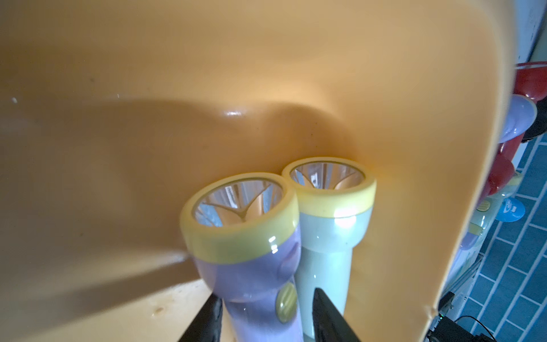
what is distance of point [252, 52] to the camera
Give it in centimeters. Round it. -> About 8 centimeters from the camera.
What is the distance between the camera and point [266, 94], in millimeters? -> About 88 millimeters.
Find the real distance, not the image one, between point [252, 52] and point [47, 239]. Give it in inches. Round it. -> Around 4 inches.
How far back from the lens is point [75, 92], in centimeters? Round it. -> Looks like 6 centimeters.
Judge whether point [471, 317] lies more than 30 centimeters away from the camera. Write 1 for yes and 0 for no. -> 1
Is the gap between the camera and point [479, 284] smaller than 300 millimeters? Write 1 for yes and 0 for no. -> 0
